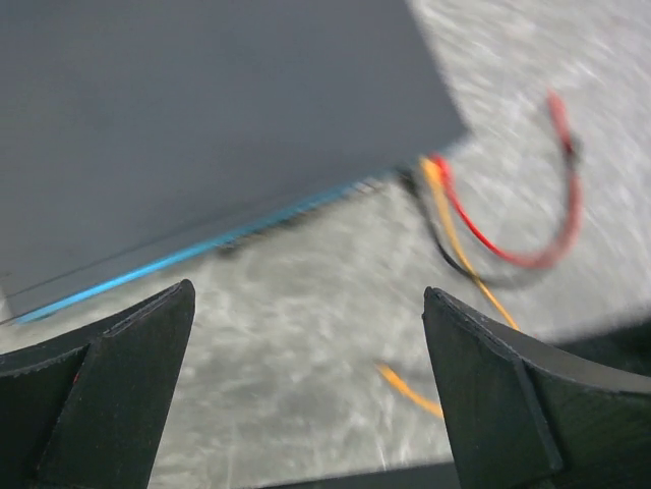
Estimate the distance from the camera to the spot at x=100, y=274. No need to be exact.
approx. 29 cm
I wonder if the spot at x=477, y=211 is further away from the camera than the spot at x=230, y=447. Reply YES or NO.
YES
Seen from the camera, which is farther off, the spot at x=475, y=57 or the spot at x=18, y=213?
the spot at x=475, y=57
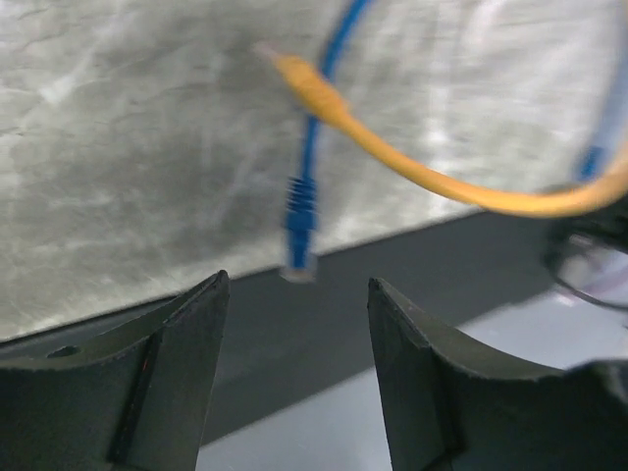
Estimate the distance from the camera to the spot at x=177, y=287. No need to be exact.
approx. 18 cm
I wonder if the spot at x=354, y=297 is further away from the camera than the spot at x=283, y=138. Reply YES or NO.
YES
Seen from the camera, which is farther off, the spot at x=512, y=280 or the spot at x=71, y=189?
the spot at x=512, y=280
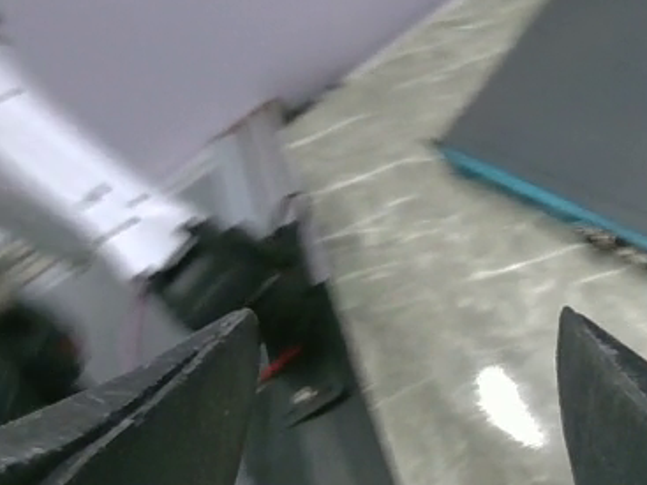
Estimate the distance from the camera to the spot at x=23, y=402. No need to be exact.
approx. 23 cm
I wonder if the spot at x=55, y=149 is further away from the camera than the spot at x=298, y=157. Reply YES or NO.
NO
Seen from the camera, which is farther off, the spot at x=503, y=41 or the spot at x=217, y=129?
the spot at x=217, y=129
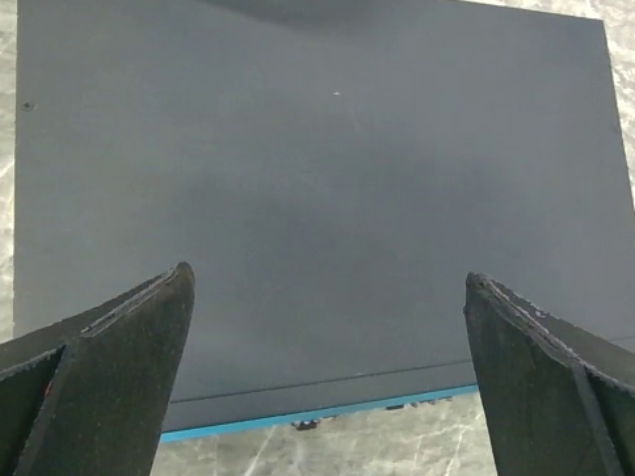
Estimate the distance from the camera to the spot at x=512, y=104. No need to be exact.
approx. 38 cm
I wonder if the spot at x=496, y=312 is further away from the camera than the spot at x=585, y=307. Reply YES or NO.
NO
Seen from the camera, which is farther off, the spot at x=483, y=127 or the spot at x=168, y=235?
the spot at x=483, y=127
